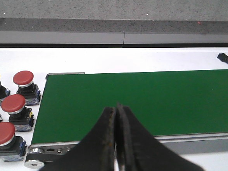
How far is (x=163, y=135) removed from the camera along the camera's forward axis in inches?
12.17

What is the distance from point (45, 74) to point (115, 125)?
1.389ft

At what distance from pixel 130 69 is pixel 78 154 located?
0.459 m

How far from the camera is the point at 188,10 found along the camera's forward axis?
565mm

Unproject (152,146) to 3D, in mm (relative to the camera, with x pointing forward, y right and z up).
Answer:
(70, 14, -22)

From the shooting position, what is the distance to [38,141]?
295 millimetres

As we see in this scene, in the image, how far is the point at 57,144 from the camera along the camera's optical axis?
0.959 ft

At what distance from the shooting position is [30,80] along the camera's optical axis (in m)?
0.375

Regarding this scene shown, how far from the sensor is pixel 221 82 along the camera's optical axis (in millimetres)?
396

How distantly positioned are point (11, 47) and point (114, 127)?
57.1 cm

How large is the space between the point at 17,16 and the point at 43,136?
1.172 ft

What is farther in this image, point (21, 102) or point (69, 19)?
point (69, 19)

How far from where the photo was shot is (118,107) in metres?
0.116

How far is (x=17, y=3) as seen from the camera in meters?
0.549

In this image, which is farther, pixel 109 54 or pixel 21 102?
pixel 109 54

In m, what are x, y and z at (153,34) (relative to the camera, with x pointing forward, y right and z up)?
(0.558, 0.117, 0.152)

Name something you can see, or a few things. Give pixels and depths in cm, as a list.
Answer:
- green belt (145, 100): 35.6 cm

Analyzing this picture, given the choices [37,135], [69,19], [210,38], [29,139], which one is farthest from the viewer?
[210,38]
